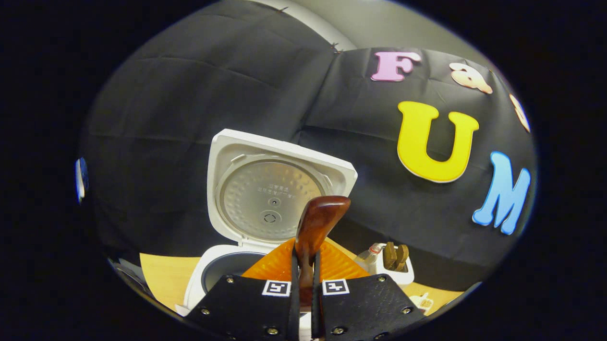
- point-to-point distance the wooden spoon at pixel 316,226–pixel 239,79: 96.1 cm
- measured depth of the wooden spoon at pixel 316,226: 8.9 cm
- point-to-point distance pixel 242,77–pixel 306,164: 84.3 cm
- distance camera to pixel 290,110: 85.9 cm
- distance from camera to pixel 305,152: 24.0 cm
